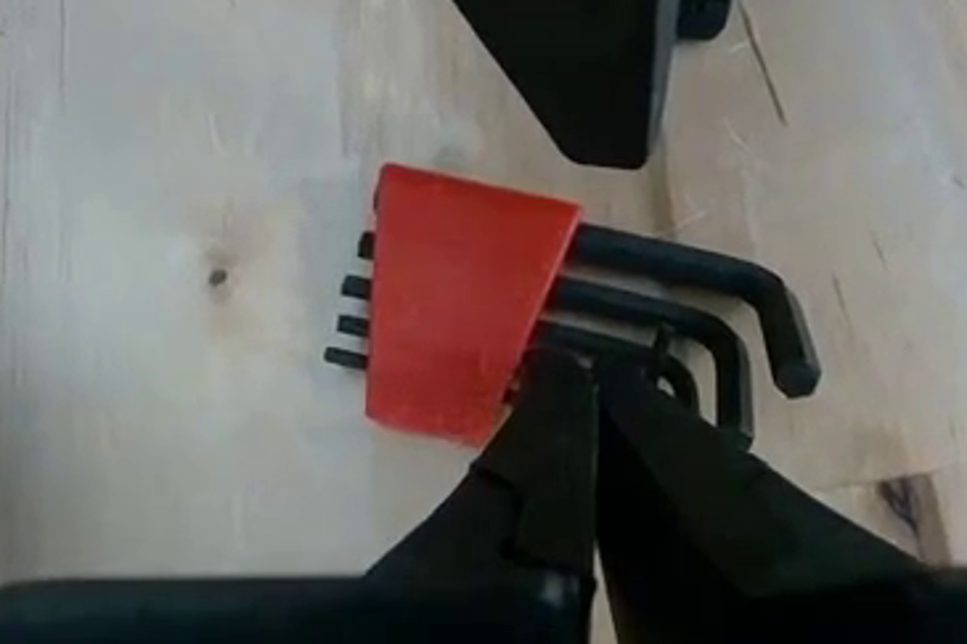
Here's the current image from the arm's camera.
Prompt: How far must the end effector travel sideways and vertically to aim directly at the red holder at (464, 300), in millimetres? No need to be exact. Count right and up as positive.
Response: (-17, +6)

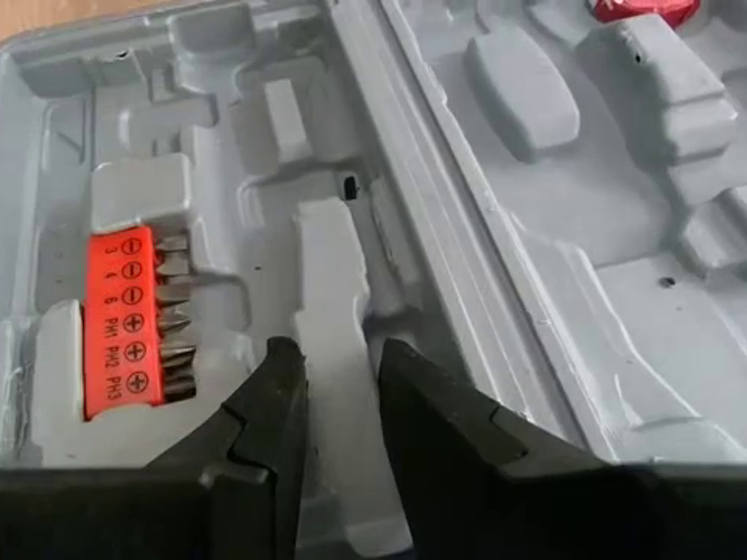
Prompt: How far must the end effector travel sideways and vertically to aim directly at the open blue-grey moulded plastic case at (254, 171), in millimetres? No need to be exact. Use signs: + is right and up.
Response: (-24, +34)

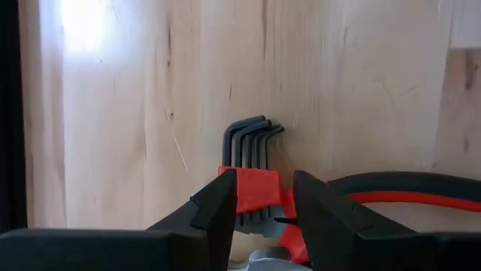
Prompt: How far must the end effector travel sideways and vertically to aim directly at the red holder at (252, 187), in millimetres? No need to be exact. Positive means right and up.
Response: (-5, -14)

